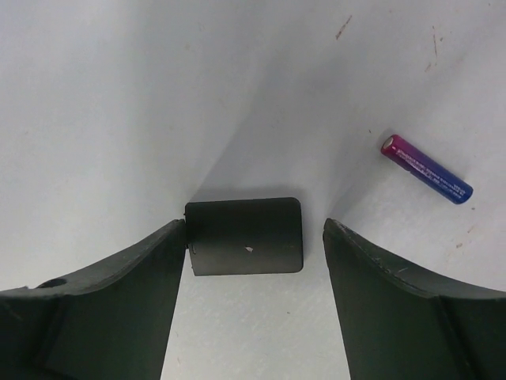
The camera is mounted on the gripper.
Question: How much approach distance remains between the fingertips and the blue-purple battery at pixel 396,148? [centimeters] Answer in a sentence.
Answer: I'd say 1.7 cm.

Question: How far must I translate sideways so my jaws align with the small dark cylindrical battery at pixel 251,237? [centimeters] Tell me briefly.
Answer: Close to 0.1 cm left.

Question: sideways move needed to align with the blue-purple battery at pixel 396,148? [centimeters] Tell me briefly.
Answer: Around 6.1 cm right.

